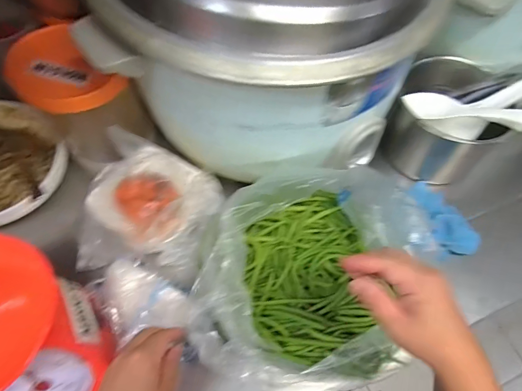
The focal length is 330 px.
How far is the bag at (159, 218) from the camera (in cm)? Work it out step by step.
Opposite edges: (138, 136), (92, 275)
True size ~ 21.6 cm
Size in the image = sqrt((138 - 92)**2 + (275 - 136)**2) = 146 px
Depth = focal length * true size / size in the image = 330 * 21.6 / 146 = 48.8 cm
